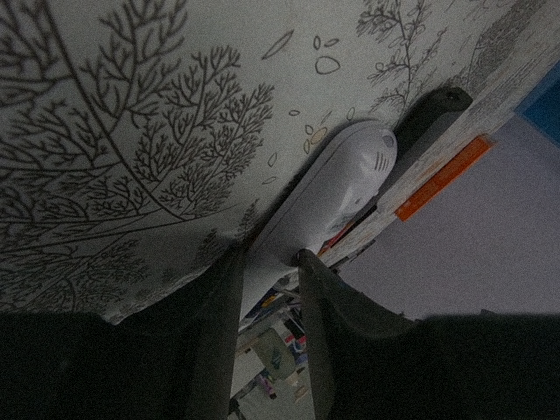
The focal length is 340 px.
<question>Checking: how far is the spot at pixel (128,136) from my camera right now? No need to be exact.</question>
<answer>0.06 m</answer>
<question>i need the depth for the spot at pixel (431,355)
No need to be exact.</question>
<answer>0.03 m</answer>
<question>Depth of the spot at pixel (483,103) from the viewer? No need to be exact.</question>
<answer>0.29 m</answer>
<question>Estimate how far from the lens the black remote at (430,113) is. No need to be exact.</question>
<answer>0.15 m</answer>
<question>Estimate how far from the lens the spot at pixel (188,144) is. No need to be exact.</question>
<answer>0.07 m</answer>
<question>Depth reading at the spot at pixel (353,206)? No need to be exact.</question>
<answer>0.13 m</answer>
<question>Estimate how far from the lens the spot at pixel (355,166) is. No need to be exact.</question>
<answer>0.12 m</answer>
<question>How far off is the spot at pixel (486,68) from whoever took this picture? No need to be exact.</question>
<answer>0.19 m</answer>
